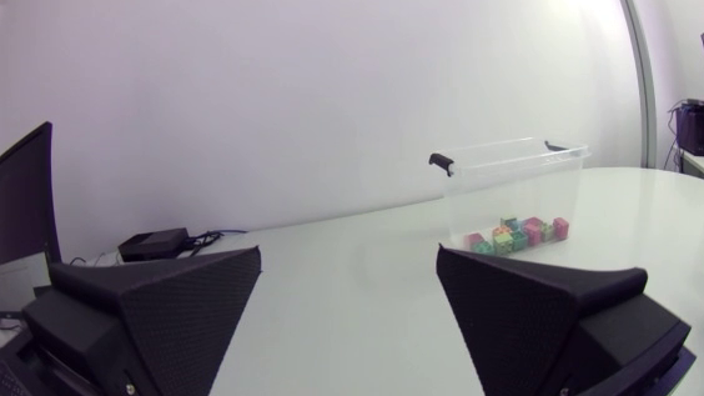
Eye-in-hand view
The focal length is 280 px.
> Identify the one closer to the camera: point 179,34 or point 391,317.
point 391,317
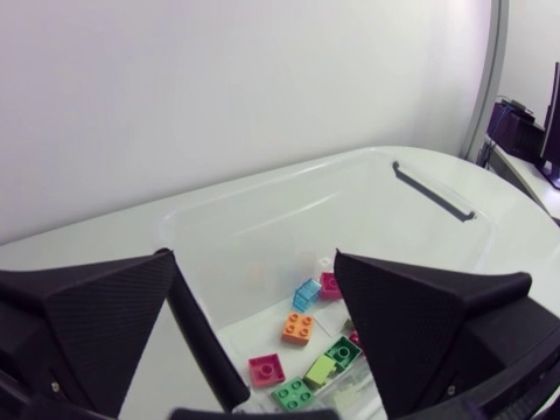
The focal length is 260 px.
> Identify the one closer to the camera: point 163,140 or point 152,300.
point 152,300
